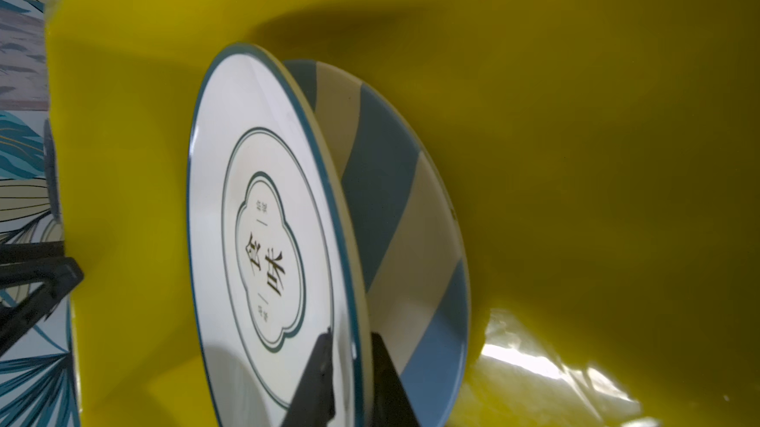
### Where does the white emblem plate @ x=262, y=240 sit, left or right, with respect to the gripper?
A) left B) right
A

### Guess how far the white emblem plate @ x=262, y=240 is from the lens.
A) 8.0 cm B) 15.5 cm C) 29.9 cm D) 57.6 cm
B

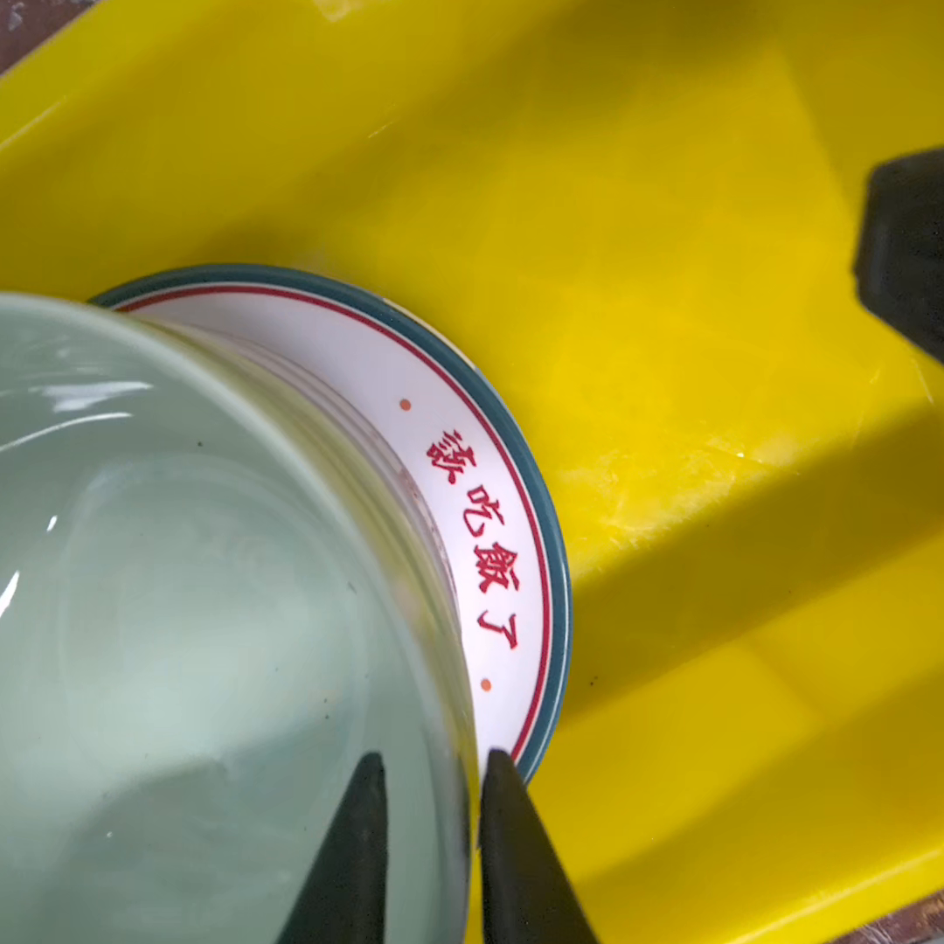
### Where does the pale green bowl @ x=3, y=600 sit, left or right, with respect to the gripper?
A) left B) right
A

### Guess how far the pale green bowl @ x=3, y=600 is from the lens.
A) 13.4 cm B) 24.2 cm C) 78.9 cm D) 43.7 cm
A

